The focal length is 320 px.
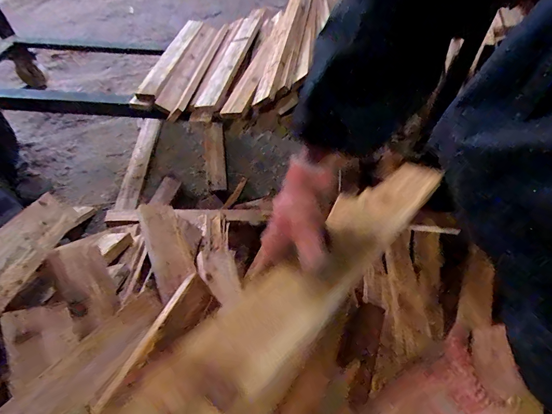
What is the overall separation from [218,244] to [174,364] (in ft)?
1.385

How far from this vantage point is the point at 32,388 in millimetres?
282

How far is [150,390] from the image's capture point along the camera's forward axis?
0.213 meters

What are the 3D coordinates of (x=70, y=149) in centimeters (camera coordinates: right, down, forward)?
(-68.5, -19.3, 107.4)

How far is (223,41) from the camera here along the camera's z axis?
107.1 centimetres

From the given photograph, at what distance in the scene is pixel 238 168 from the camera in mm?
1016

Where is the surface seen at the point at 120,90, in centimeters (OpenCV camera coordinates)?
(-61.7, -46.3, 128.1)

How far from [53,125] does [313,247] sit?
1.197m

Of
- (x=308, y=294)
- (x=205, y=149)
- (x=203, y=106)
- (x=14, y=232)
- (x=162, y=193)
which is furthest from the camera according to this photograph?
(x=205, y=149)

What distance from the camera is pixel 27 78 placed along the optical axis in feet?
4.219

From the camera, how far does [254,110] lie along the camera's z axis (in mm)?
786

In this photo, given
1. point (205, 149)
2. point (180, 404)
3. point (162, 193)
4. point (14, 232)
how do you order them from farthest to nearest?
point (205, 149)
point (162, 193)
point (14, 232)
point (180, 404)

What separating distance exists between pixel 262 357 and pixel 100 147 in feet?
3.511

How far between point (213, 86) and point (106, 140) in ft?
1.597

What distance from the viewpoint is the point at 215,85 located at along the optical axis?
2.855 feet

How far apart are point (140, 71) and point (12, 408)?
4.559 ft

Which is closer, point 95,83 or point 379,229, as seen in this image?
point 379,229

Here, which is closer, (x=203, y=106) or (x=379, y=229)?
(x=379, y=229)

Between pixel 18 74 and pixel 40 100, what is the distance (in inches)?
17.17

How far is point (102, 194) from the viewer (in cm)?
96.0

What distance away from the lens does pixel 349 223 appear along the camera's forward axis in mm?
380

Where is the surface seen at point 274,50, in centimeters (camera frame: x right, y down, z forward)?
(-0.5, -42.9, 88.2)
